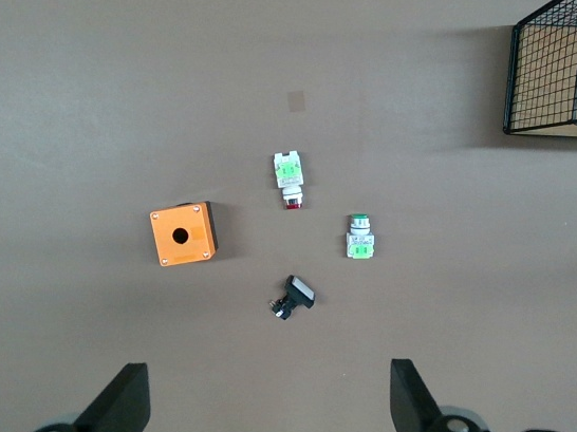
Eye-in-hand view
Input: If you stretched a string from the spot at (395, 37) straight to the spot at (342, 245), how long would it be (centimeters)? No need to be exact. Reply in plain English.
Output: My estimate is 31 cm.
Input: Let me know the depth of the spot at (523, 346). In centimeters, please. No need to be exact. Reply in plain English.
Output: It's 65 cm away.
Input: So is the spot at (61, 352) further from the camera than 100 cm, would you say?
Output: No
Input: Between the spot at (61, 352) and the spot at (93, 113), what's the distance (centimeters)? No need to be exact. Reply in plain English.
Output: I'd say 37 cm.
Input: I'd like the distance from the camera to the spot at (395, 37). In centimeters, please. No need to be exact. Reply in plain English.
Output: Close to 59 cm.
